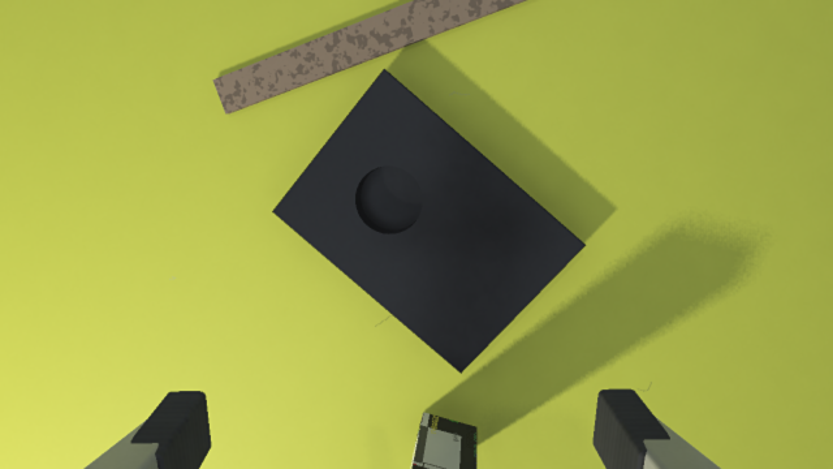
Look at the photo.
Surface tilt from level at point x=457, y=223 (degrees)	0
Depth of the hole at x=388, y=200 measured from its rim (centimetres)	1.1
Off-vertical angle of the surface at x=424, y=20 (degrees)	90
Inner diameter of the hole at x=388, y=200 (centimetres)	2.9
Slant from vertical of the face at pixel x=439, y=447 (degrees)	0
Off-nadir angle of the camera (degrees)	12
